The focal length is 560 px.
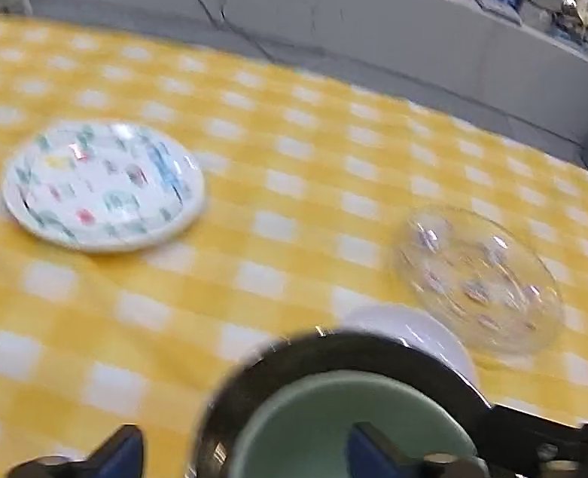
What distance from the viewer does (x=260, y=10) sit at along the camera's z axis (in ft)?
5.524

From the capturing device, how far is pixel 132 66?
0.552 metres

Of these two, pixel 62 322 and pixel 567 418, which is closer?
pixel 62 322

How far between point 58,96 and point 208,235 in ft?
0.747

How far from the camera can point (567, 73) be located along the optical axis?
166.4cm

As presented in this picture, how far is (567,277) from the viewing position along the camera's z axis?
1.557 ft

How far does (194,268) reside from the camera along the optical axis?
0.364m

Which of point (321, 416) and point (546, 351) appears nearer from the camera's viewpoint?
point (321, 416)

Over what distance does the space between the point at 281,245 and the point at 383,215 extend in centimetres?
10.6

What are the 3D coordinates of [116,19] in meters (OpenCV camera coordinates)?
(-0.547, -0.710, 1.632)

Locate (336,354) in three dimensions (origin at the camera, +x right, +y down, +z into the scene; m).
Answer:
(0.016, 0.044, 0.211)

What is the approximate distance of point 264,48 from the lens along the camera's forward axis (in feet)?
5.521

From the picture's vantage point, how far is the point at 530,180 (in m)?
0.588

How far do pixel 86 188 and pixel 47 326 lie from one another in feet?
0.416

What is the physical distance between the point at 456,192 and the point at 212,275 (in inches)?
10.66

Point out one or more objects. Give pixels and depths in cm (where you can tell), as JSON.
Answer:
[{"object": "clear glass plate", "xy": [481, 277]}, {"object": "dark steel bowl", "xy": [221, 439], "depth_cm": 18.1}, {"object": "green bowl", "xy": [304, 477], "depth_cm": 20.4}, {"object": "white patterned plate", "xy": [102, 186], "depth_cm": 39.5}]

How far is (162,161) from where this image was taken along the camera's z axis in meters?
0.429

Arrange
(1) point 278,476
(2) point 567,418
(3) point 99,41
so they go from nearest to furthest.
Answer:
(1) point 278,476 → (2) point 567,418 → (3) point 99,41
